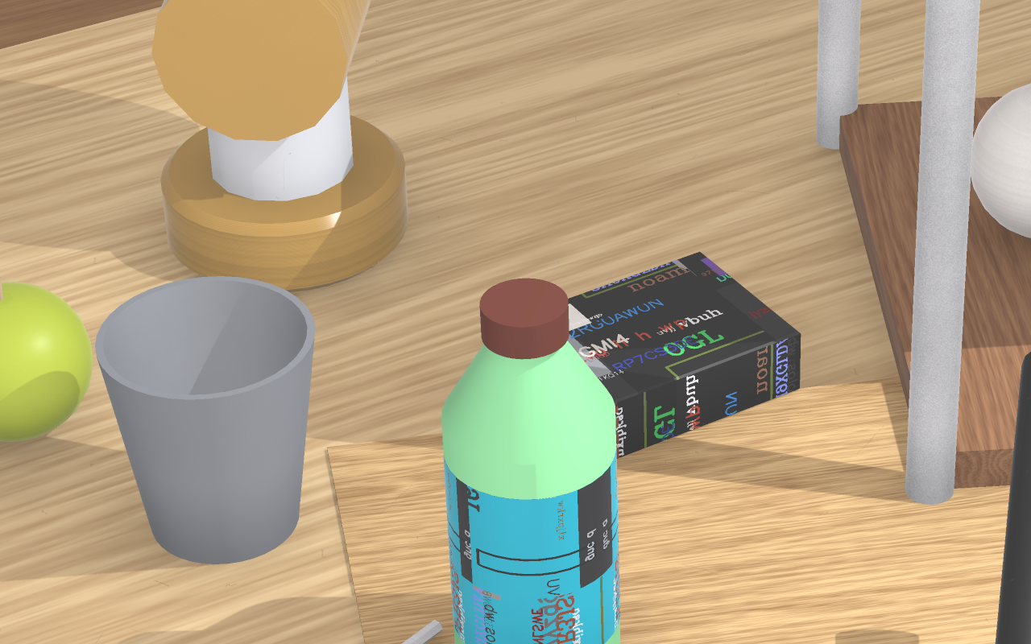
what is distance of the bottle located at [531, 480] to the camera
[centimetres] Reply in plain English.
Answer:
The depth is 106 cm.
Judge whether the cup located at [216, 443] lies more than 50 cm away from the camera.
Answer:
yes
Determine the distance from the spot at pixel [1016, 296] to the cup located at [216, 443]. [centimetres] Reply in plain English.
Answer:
Roughly 35 cm in a straight line.
